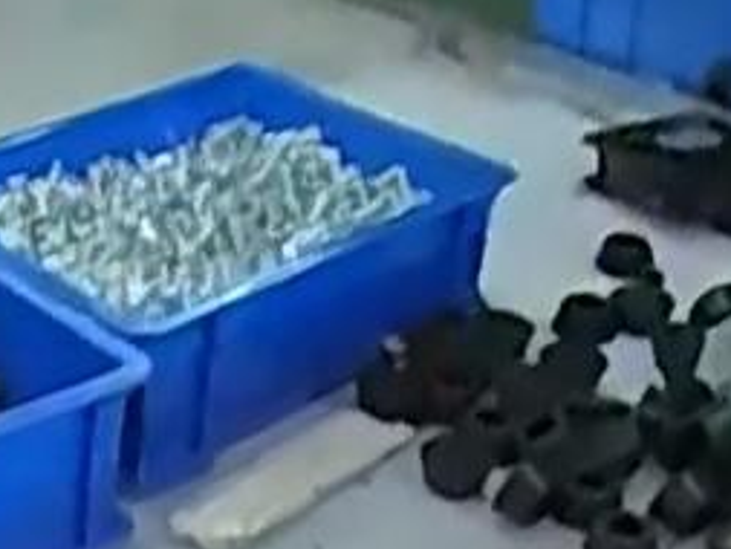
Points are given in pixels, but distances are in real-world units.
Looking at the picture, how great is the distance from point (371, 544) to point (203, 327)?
87 mm

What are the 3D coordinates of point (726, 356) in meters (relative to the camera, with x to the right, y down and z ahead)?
(0.122, 0.028, 0.652)

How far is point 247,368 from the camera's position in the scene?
62.6 centimetres

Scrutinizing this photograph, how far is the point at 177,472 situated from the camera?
63.2 centimetres

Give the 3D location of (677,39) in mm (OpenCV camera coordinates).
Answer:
(158, -120, 977)

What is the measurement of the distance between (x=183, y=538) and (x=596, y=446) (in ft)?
0.481

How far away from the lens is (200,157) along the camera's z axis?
75.6cm

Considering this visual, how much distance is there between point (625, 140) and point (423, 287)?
204 mm

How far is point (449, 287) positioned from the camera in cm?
70.3

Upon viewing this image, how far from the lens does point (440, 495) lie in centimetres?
63.1

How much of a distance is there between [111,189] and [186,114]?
66mm

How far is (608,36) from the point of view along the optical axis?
988 mm

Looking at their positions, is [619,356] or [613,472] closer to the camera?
[613,472]

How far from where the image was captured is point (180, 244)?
2.323 ft

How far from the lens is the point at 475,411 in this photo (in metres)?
0.663

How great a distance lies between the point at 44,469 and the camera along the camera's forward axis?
0.555 m

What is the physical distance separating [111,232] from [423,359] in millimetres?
124

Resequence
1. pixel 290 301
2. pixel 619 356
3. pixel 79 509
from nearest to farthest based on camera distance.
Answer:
1. pixel 79 509
2. pixel 290 301
3. pixel 619 356

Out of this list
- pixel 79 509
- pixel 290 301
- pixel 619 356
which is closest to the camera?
pixel 79 509

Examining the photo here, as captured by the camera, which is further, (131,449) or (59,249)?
(59,249)

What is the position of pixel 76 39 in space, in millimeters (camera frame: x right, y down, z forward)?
(-175, -143, 1145)

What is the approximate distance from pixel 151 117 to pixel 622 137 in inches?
8.93
